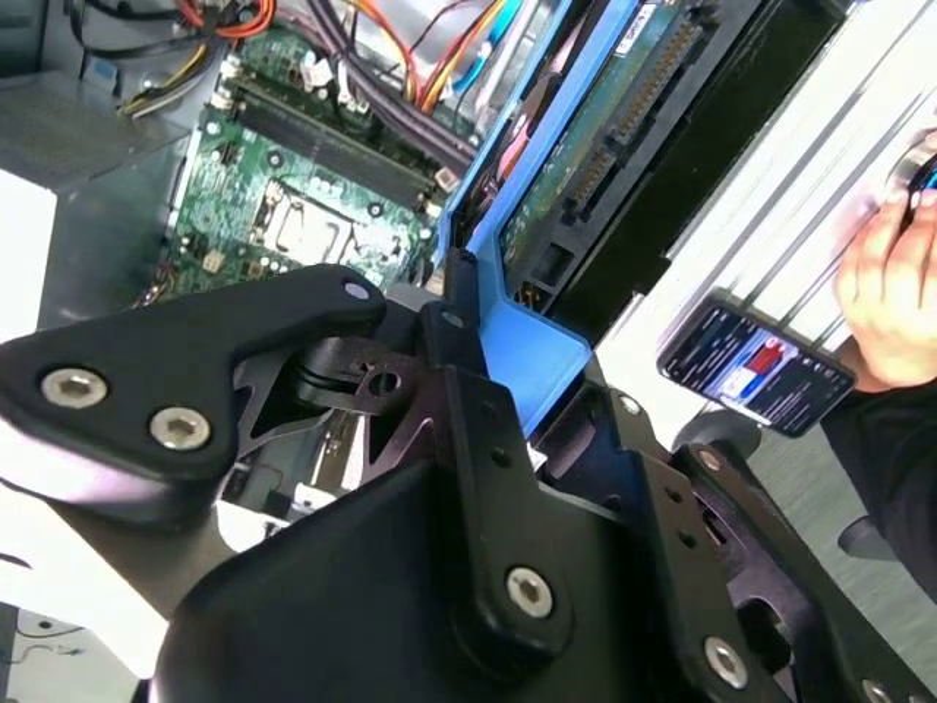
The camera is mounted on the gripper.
the phone seen at <726, 355> width, estimated (inches)	3
